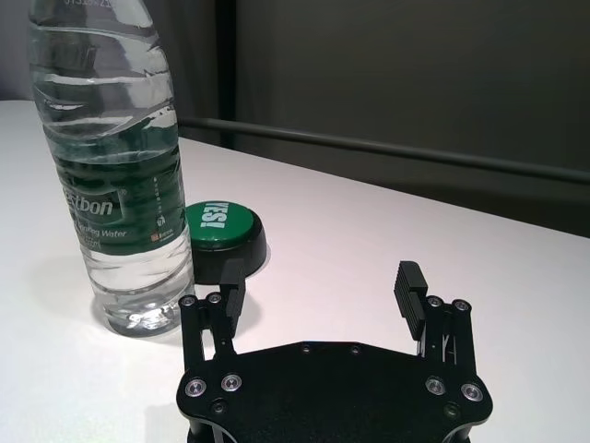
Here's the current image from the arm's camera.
| point 288,152 range from camera | 96.8 centimeters. |
| closest to lens, point 473,31 or point 155,364 | Point 155,364. |
| distance camera to point 455,387 | 10.1 centimeters. |
| viewer distance to point 45,303 | 26.5 centimeters. |
| farther from camera (point 277,238 vs point 306,193) | Point 306,193. |
